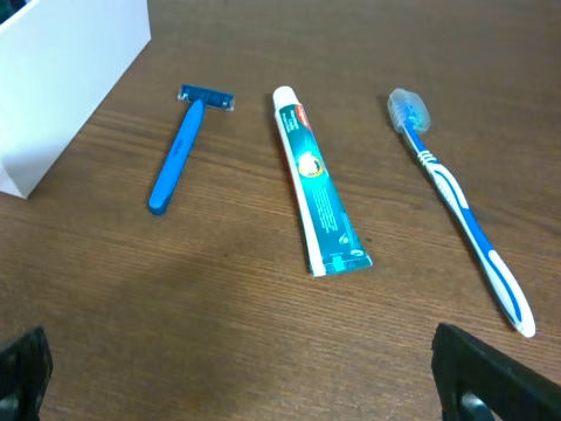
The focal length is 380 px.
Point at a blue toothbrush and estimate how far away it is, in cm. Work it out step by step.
Pixel: (408, 112)
Edges: (395, 89), (523, 335)
Span in pixels = √((523 - 395)² + (335 - 89)²) = 277 px
True span ≈ 19.0 cm
Depth = focal length × true span / span in pixels = 380 × 19.0 / 277 = 26.1 cm
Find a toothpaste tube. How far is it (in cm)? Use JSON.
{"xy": [338, 256], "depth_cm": 21.6}
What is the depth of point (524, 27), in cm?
40.2
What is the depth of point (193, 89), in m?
0.297
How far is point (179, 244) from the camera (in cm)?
22.4
